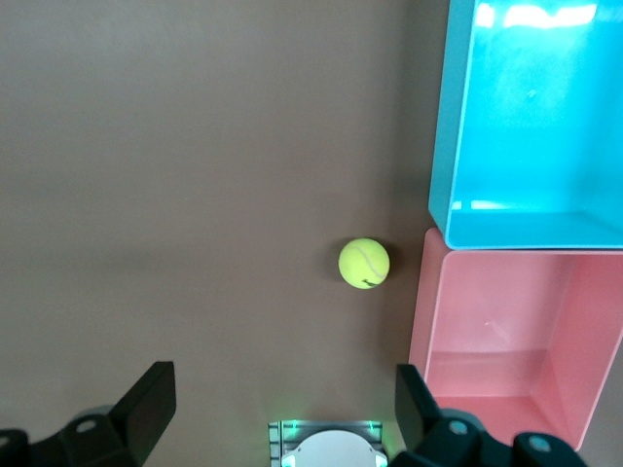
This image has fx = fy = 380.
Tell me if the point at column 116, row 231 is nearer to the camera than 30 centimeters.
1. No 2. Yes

1

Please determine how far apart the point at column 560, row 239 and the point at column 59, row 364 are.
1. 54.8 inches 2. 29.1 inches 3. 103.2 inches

2

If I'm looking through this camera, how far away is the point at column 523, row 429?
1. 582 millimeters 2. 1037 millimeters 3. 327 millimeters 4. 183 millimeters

1

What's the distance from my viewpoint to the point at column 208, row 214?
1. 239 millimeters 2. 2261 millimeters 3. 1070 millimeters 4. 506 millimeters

4

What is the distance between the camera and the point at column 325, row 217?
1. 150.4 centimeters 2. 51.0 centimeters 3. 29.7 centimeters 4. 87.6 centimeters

2

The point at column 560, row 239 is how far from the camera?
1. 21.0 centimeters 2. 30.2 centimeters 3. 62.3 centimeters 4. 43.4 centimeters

4

